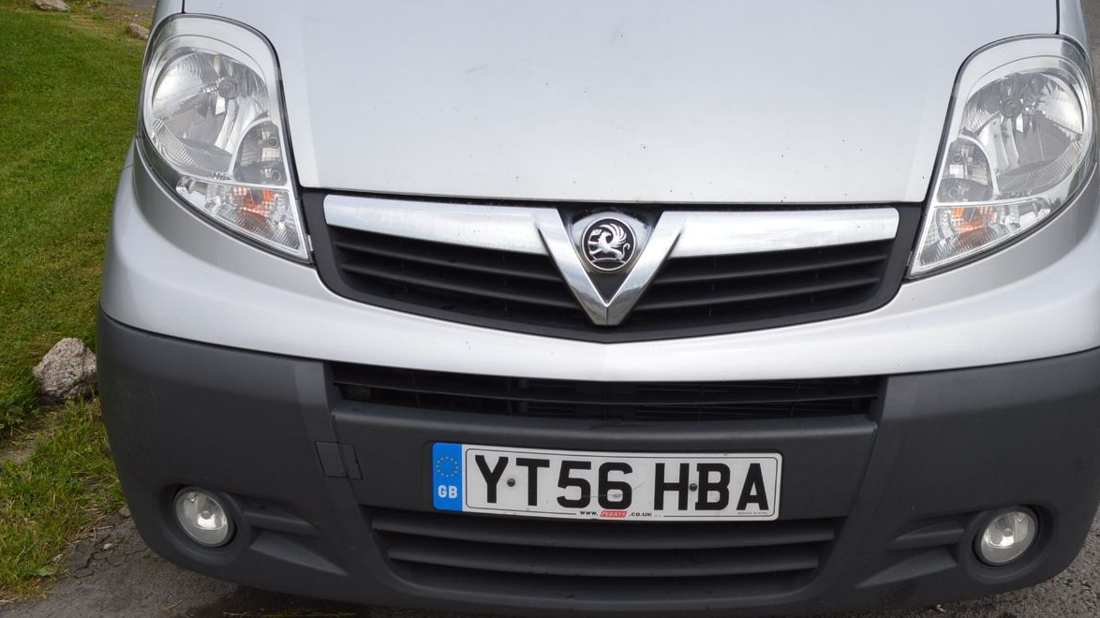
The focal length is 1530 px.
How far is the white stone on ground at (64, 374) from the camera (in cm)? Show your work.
Opposite edges: (64, 338), (64, 401)
Real size ≈ 16.1 cm
Size in the image = 401 − 338 = 63 px
Distance = focal length × real size ÷ size in the image = 1530 × 16.1 ÷ 63 = 391.0 cm
